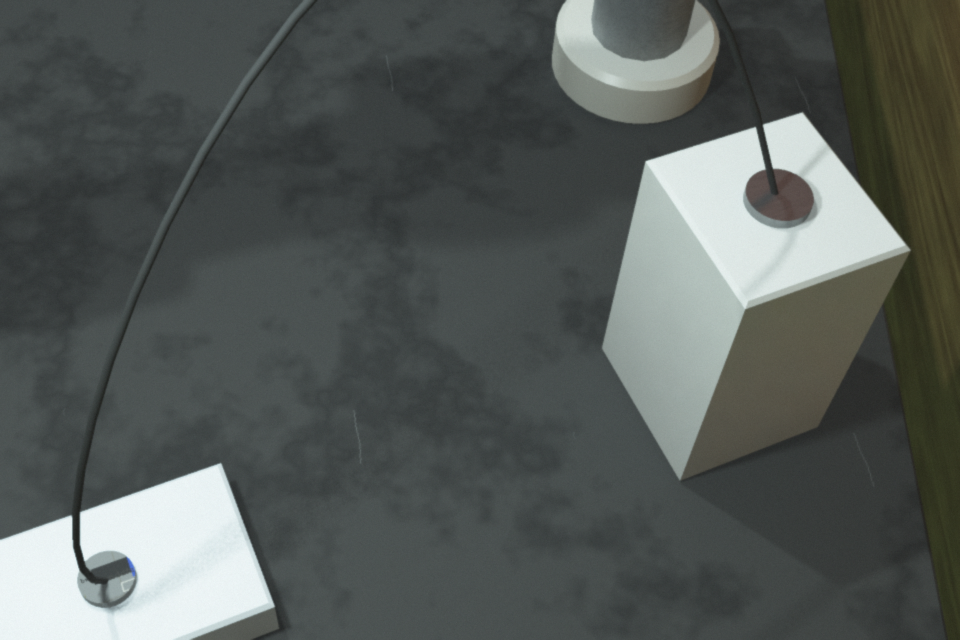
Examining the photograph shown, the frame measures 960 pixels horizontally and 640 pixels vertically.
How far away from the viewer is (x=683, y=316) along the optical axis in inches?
22.61

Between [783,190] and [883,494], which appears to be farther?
[883,494]

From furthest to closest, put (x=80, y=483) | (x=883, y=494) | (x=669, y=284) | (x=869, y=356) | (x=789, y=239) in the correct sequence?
(x=869, y=356) > (x=883, y=494) > (x=669, y=284) > (x=789, y=239) > (x=80, y=483)

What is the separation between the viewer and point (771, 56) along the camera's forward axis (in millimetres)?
817

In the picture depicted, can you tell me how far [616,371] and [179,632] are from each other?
25.5 centimetres

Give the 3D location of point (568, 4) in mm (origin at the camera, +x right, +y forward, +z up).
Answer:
(53, 783, 191)

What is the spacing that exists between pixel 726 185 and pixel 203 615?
0.290 metres

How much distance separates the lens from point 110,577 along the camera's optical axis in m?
0.560

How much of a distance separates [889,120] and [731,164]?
0.764 m

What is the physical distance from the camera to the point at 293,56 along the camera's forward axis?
0.794 metres

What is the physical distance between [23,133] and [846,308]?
473mm

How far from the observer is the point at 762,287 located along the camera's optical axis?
52.2 centimetres

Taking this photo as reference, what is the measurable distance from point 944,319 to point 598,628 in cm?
62.0

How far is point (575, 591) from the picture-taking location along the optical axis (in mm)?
604

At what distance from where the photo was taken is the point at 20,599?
557mm

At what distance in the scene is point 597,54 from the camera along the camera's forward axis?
0.759 metres

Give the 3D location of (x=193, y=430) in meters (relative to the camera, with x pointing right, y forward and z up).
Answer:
(-0.142, 0.642, -0.055)

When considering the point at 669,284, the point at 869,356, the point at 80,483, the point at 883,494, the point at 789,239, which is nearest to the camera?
the point at 80,483

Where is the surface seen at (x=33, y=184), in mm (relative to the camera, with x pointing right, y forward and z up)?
(-250, 726, 76)

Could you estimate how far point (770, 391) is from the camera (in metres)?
0.596

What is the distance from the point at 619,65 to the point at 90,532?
1.294 ft
